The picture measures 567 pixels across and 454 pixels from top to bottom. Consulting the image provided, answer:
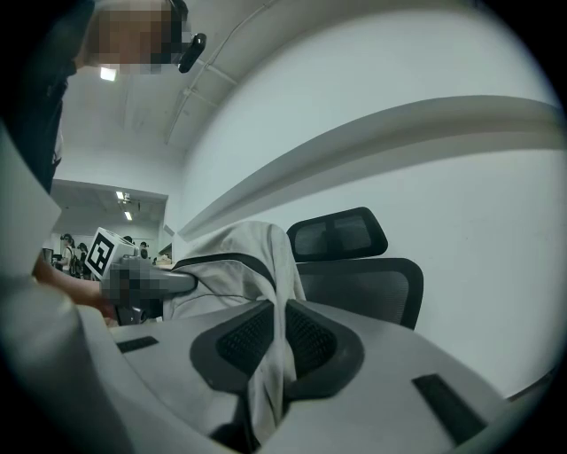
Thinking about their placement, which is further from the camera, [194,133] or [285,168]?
[194,133]

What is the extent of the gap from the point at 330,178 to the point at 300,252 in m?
0.34

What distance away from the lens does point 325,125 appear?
0.41 m

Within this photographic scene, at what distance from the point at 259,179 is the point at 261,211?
0.19m

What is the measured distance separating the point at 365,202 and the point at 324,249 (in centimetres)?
23.2

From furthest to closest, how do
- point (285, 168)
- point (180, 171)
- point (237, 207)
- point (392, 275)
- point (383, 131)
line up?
point (180, 171) > point (237, 207) > point (285, 168) > point (383, 131) > point (392, 275)

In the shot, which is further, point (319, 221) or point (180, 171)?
point (180, 171)

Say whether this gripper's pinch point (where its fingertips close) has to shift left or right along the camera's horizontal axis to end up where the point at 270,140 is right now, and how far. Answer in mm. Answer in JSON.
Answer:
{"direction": "left", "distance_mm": 60}

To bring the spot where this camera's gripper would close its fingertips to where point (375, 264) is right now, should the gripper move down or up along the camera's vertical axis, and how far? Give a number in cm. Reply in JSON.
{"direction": "down", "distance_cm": 5.1}

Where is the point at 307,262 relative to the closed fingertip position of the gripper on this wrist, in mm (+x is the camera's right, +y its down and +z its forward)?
(92, 68, 362)

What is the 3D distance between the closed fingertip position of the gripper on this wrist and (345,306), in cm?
36.3

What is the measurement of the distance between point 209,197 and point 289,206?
28.25 inches

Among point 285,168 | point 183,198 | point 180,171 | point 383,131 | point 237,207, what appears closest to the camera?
point 383,131

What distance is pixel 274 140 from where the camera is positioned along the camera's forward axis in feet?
1.89

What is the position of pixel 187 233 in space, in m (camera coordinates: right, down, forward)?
(-1.442, 0.079, 1.738)

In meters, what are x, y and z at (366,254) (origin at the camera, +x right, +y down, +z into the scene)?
(0.243, 0.078, 0.355)

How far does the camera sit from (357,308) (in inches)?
12.99

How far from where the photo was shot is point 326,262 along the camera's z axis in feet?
1.40

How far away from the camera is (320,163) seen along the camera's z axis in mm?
573

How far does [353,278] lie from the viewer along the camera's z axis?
0.36m

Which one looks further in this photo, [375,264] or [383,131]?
[383,131]

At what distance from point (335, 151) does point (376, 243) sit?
41.8 centimetres

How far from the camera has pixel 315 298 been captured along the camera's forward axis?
1.357ft

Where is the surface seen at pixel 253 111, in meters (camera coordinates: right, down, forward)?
(-0.212, -0.818, 0.745)

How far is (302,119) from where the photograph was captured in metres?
0.48

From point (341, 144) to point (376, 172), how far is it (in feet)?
0.59

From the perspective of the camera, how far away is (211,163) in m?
1.07
